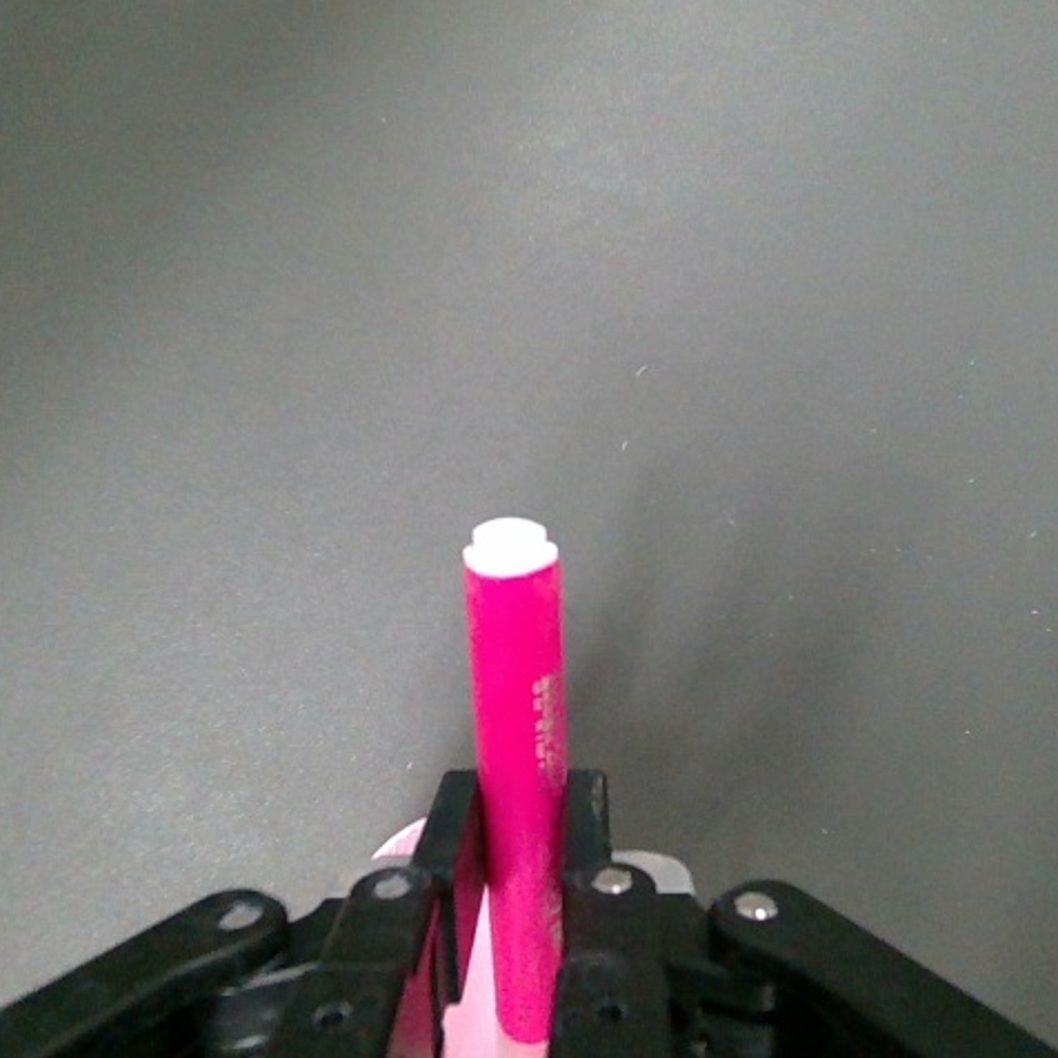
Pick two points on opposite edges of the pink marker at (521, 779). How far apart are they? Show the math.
True span ~ 1.4 cm
Endpoints: (481, 781), (565, 778)
Apparent span = sqrt((565 - 481)**2 + (781 - 778)**2) = 84 px
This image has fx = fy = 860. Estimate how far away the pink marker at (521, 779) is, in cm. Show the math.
Distance from the camera = focal length * true span / apparent span = 860 * 1.4 / 84 = 14.3 cm
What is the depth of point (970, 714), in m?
0.289
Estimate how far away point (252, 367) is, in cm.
27.4
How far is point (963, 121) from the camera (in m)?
0.332
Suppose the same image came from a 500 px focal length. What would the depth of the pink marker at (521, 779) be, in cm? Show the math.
Distance from the camera = focal length * true span / apparent span = 500 * 1.4 / 84 = 8.3 cm
